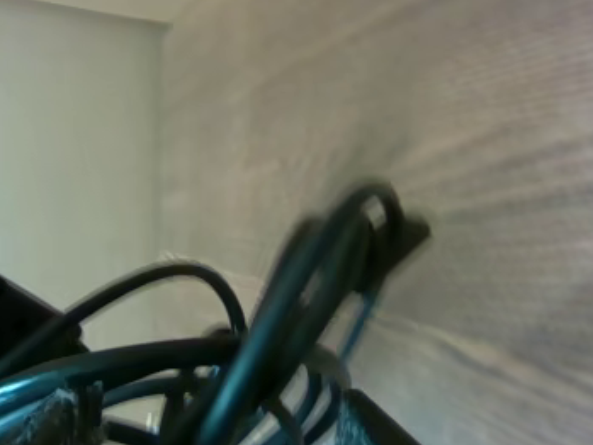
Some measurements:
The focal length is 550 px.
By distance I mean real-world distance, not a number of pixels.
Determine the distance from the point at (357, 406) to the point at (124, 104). 94.0 centimeters.
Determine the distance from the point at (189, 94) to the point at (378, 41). 44.8 centimeters.
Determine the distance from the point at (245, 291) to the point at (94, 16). 60.2 centimeters.
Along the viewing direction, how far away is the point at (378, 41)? 40.6 centimeters.
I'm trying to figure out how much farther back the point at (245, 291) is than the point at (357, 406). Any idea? 51.5 centimeters.
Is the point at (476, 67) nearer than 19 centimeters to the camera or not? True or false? False.
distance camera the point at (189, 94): 79.4 centimeters.
